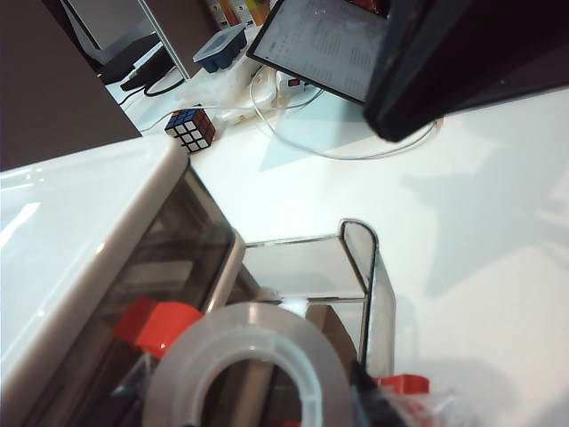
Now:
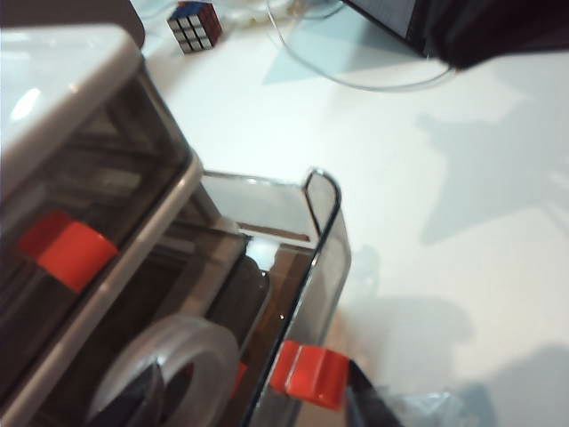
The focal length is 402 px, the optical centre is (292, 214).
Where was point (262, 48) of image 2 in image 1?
[255, 139]
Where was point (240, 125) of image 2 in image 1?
[245, 210]
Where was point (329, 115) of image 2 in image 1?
[325, 187]
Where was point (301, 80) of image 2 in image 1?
[295, 161]
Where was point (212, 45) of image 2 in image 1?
[208, 144]
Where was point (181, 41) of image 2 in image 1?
[181, 145]
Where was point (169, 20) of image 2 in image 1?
[166, 128]
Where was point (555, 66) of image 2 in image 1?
[519, 113]
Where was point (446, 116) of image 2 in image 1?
[432, 172]
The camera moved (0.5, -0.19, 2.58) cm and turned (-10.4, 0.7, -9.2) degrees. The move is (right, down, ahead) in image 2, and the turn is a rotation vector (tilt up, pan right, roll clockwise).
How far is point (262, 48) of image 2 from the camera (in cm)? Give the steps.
In image 1: (255, 139)
Lens distortion: small
Corrected for the turn = (255, 139) rotated by (10.4, -0.7, 9.2) degrees = (267, 54)
Shift in y = 54 − 48 = 6 px, too small to triangulate
Depth by eye ≈ 62.6 cm
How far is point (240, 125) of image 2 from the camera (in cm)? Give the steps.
In image 1: (245, 210)
Lens distortion: small
Corrected for the turn = (245, 210) rotated by (10.4, -0.7, 9.2) degrees = (246, 128)
Shift in x = 246 − 240 = 6 px, too small to triangulate
Depth by eye ≈ 51.3 cm
